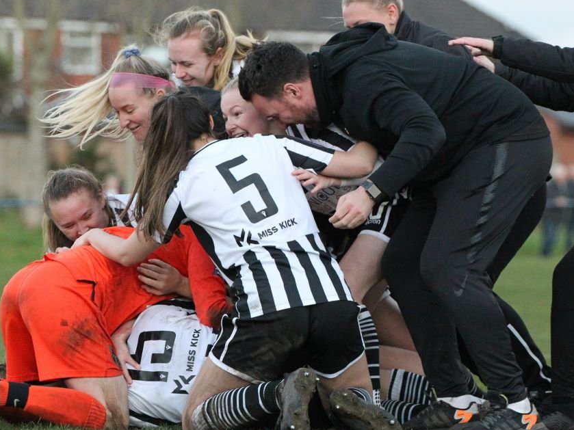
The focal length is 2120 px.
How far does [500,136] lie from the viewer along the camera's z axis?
9766 mm

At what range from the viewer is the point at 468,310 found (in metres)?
9.33

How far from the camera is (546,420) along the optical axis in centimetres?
1023

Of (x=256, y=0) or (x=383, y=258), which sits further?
(x=256, y=0)

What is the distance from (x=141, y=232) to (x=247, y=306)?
2.36 ft

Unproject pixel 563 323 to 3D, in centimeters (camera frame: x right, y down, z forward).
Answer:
(137, 54, 1050)

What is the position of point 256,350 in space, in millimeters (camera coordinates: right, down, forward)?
(-131, 592, 9269)

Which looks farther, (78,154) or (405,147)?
(78,154)

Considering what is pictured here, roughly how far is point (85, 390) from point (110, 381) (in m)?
0.16

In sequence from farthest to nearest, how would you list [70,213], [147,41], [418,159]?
1. [147,41]
2. [70,213]
3. [418,159]

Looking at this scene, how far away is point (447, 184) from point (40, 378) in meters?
2.06

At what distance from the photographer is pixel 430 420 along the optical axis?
997 centimetres

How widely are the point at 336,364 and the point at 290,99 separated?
1.21 m

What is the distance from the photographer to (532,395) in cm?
1132

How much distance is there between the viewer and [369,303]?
11.3m

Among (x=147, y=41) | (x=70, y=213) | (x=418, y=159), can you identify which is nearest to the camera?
(x=418, y=159)

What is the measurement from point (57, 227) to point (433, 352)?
2169 mm

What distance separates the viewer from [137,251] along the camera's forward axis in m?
9.76

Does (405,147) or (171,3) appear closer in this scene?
(405,147)

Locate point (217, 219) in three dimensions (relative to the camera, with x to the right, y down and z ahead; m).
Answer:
(-0.30, 0.02, 9.26)

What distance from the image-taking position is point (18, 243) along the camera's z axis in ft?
137

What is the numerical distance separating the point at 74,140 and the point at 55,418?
173ft

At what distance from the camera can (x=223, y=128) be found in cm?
1110
